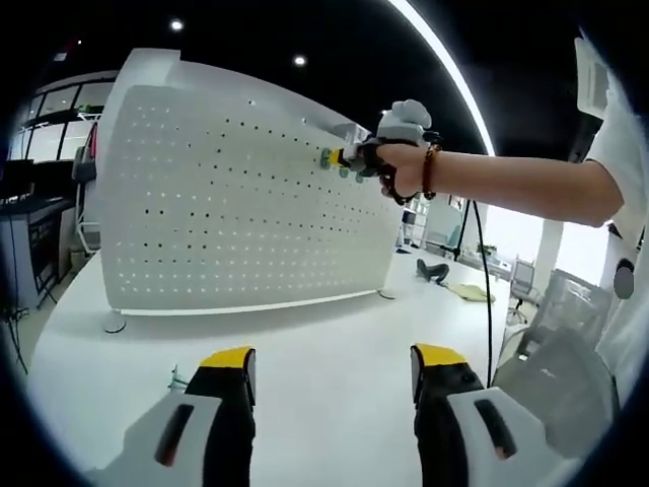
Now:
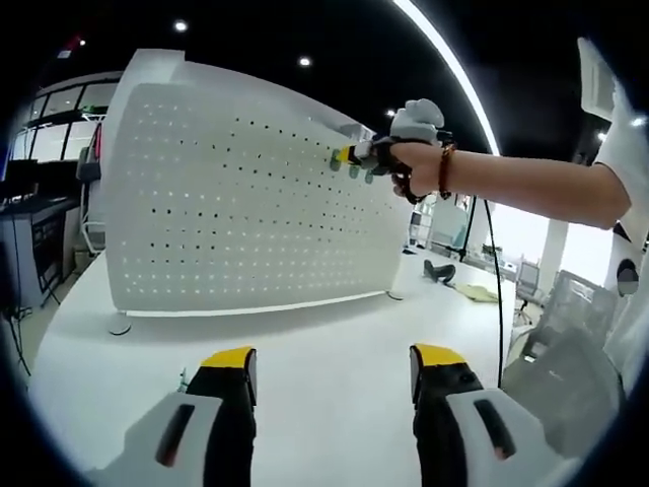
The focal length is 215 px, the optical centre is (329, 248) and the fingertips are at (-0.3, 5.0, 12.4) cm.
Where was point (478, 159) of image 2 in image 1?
[465, 160]
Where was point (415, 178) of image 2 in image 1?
[400, 178]
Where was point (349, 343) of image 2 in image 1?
[340, 342]
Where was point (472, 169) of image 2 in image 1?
[457, 170]
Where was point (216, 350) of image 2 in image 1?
[215, 350]
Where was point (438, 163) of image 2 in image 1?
[422, 164]
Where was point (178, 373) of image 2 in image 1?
[169, 369]
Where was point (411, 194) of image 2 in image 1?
[397, 194]
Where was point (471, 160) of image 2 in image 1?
[457, 161]
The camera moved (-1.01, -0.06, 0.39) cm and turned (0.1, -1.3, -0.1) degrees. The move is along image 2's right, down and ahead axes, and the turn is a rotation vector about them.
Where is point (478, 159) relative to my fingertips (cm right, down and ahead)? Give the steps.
Match in image 1: (465, 160)
Lens distortion: too large to triangulate
Depth ≈ 18.5 cm
Right of the camera ≈ 16.8 cm
Down from the camera ≈ -10.0 cm
Offset = (right, down, depth) - fingertips = (16.8, -10.0, 18.5) - (-0.3, 5.0, 12.4) = (17.1, -15.0, 6.1) cm
If I closed now, would that point be between the fingertips? no
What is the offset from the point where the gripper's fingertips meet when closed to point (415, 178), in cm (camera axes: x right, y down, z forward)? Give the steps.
Match in image 1: (400, 178)
Lens distortion: small
Corrected for the turn = (400, 178) rotated by (-0.1, 1.3, 0.1) degrees = (406, 178)
Disparity in x = 406 - 415 = -9 px, too small to triangulate
Depth ≈ 25.1 cm
Right of the camera ≈ 11.0 cm
Down from the camera ≈ -9.1 cm
Offset = (right, down, depth) - fingertips = (11.0, -9.1, 25.1) - (-0.3, 5.0, 12.4) = (11.3, -14.1, 12.7) cm
If I closed now, would that point be between the fingertips? no
